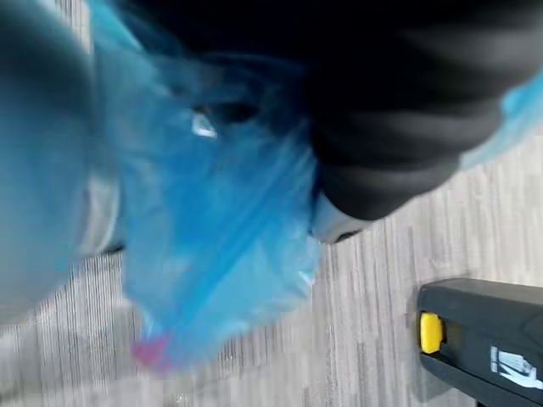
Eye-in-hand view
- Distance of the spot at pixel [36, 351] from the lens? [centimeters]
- ~42.6 cm.
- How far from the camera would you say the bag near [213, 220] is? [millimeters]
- ~84 mm.
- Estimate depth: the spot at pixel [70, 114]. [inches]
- ~3.2 in.
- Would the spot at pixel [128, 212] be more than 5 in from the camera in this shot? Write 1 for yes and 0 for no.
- 0
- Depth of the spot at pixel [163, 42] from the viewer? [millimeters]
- ~64 mm.
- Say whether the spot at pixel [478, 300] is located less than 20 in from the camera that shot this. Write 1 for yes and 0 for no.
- 0
